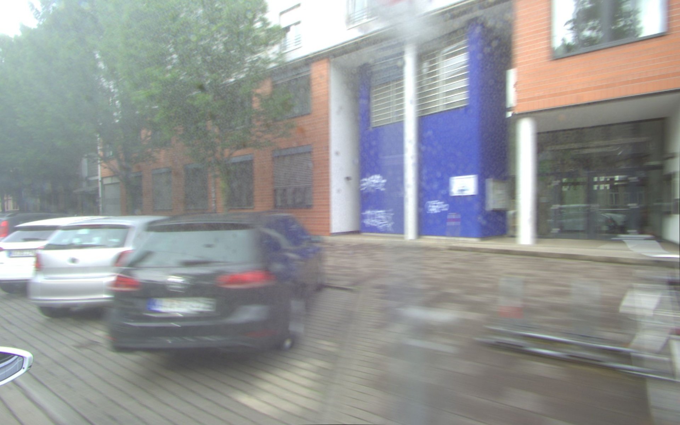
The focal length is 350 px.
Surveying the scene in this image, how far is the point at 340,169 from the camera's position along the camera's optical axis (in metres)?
14.6

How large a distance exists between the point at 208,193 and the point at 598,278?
17454 mm

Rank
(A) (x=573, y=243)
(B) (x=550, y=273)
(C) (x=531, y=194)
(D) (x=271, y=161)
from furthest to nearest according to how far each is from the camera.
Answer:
(D) (x=271, y=161)
(A) (x=573, y=243)
(C) (x=531, y=194)
(B) (x=550, y=273)

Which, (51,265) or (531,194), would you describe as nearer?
(51,265)

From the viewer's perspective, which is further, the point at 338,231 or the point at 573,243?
the point at 338,231

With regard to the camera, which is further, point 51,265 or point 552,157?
point 552,157

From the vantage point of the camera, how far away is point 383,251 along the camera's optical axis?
1074 cm

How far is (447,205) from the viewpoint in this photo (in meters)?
11.6

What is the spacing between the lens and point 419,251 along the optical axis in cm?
1039

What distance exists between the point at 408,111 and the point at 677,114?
11593mm

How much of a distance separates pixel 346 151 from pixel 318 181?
1.94m

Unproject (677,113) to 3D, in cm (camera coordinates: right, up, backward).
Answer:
(898, 271, -926)

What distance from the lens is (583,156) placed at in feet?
37.0

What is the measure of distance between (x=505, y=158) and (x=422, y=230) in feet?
12.6

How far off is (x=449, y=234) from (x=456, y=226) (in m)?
1.15

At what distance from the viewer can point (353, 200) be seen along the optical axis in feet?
50.4

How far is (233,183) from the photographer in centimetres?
1759

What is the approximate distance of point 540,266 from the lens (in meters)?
7.64

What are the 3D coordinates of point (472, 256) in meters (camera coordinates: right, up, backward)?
(3.49, -0.94, -9.18)

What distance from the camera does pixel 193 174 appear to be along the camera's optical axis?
1971cm

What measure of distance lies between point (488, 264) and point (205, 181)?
1559 centimetres

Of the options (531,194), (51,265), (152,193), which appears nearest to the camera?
(51,265)

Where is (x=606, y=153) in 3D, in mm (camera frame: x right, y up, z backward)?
(8415, 1993, -11001)
